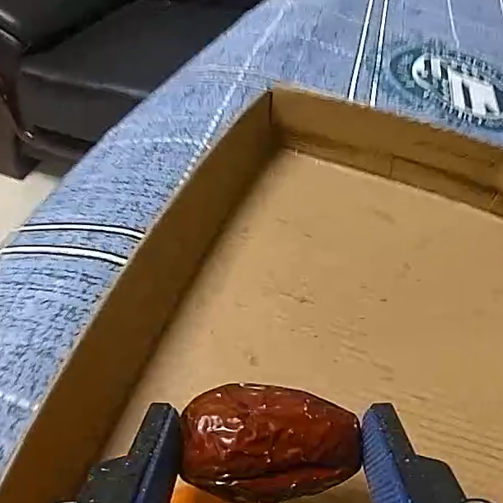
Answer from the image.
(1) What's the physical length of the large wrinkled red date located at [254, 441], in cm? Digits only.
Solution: 4.0
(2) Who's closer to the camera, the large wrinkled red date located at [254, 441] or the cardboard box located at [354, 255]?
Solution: large wrinkled red date
